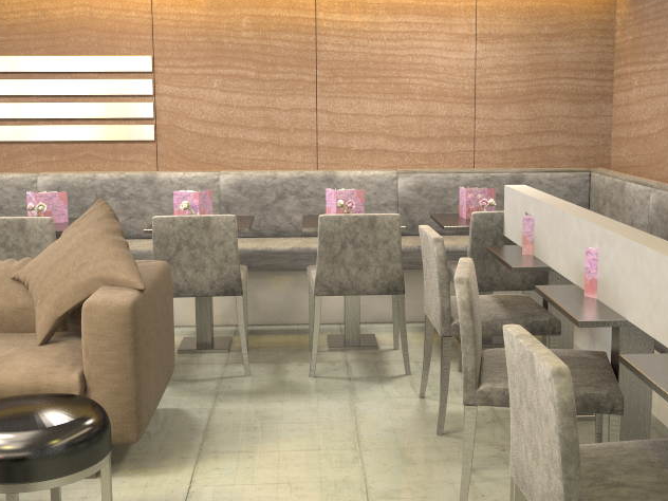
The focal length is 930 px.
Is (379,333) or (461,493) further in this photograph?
(379,333)

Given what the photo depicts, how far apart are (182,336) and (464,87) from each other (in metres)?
2.24

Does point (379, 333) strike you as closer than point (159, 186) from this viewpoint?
Yes

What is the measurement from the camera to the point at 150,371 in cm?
333

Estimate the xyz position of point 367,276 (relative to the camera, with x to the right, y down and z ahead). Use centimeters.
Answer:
(15, 12, 429)

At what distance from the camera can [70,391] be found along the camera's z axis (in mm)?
3123

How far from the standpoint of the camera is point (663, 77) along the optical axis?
4.88 metres

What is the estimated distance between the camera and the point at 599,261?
2.89 metres

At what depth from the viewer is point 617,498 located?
6.33ft

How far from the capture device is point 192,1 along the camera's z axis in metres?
5.51

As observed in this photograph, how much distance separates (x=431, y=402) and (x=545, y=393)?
2.13 meters

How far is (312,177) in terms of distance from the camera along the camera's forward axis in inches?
218

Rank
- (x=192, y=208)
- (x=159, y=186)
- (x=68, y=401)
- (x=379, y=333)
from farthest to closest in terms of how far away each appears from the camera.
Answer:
(x=159, y=186) > (x=379, y=333) > (x=192, y=208) > (x=68, y=401)

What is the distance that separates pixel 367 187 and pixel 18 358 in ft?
8.98

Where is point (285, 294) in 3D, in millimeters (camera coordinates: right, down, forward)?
(-273, 249, 5346)

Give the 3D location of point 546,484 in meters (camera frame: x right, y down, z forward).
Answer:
(0.45, 0.49, 1.95)

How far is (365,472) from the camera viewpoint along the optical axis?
3240 millimetres

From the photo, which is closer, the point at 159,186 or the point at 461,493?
the point at 461,493

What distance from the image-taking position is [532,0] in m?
5.57

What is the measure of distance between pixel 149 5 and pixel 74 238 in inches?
98.2

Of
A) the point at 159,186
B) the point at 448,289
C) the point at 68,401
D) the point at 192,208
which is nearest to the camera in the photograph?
the point at 68,401

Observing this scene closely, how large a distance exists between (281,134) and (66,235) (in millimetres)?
2359

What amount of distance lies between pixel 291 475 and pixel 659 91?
302 cm
